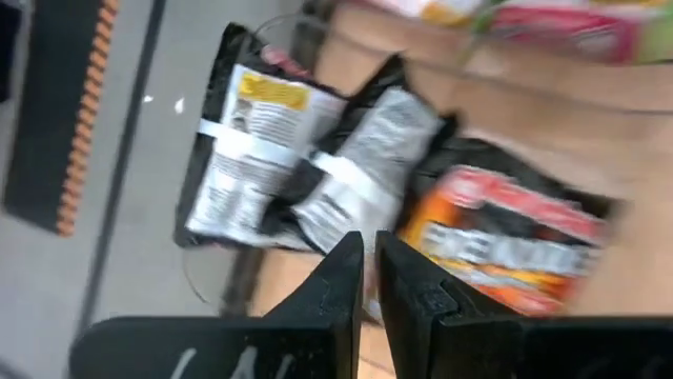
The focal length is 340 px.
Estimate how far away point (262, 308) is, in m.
0.294
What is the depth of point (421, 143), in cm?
18.1
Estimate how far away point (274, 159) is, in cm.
18.9
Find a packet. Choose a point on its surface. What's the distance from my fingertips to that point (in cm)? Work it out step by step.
Where the fingertips would meet: at (370, 252), depth ~ 11.0 cm
Packet: at (269, 110), depth ~ 18.5 cm
Ahead = object depth - fingertip depth = 18.5 - 11.0 = 7.5 cm
Right of the fingertips ~ -4.8 cm
Down from the fingertips ~ -6.4 cm
Total distance = sqrt(ahead**2 + right**2 + down**2) = sqrt(7.5**2 + (-4.8)**2 + (-6.4)**2) = 11.0 cm
